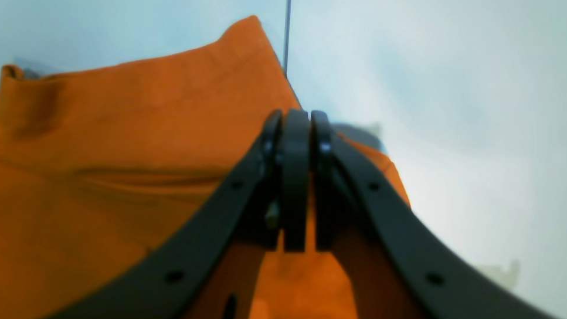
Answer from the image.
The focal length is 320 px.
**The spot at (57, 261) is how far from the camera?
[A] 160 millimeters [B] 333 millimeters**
[A] 160 millimeters

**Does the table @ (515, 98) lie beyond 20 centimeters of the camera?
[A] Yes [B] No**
[B] No

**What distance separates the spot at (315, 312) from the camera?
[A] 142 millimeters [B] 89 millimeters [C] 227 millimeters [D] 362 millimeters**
[A] 142 millimeters

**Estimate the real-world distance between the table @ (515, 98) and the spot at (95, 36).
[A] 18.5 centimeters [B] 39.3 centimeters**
[A] 18.5 centimeters

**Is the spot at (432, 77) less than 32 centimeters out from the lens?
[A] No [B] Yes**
[B] Yes

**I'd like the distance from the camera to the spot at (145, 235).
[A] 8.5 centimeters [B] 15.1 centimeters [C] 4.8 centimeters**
[B] 15.1 centimeters

